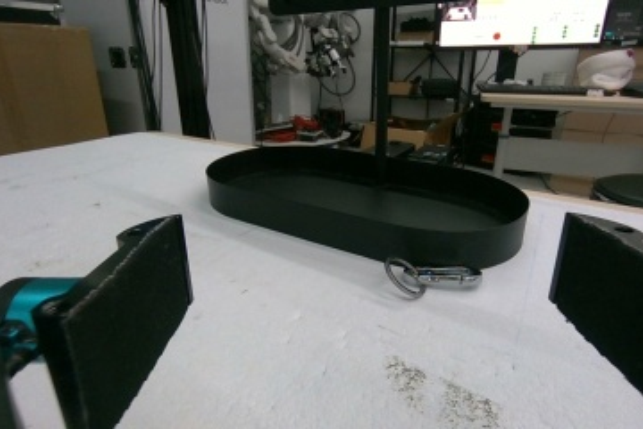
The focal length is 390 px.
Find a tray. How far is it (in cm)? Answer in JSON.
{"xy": [417, 211], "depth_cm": 34.9}
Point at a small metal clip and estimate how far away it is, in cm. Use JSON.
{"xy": [424, 276], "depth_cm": 23.8}
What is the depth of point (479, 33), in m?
1.569
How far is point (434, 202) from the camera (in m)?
0.369
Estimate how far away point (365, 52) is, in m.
3.440
